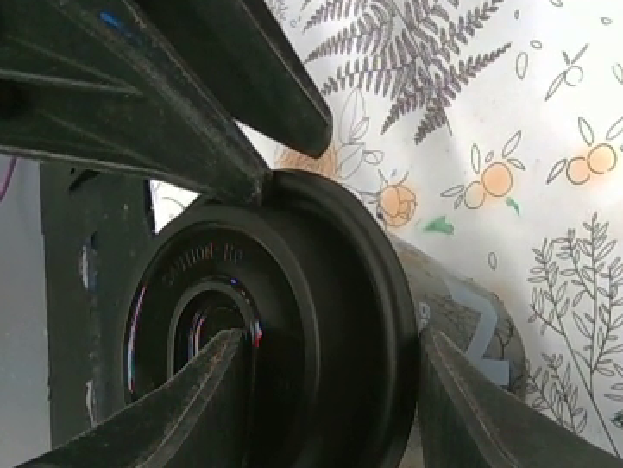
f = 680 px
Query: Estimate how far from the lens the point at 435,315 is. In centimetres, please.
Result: 17 centimetres
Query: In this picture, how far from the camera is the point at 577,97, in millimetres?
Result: 218 millimetres
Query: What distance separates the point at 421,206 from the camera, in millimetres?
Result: 255 millimetres
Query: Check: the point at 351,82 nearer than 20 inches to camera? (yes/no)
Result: Yes
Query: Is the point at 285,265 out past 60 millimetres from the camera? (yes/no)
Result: Yes
